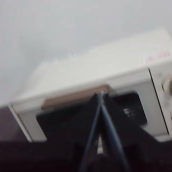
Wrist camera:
Tell me the sideways offset of the oven at pixel (108, 86) relative to the end effector.
1.2 centimeters to the right.

By how much should the gripper move forward to bring its tips level with the oven at pixel (108, 86)?
Approx. 25.4 centimeters.

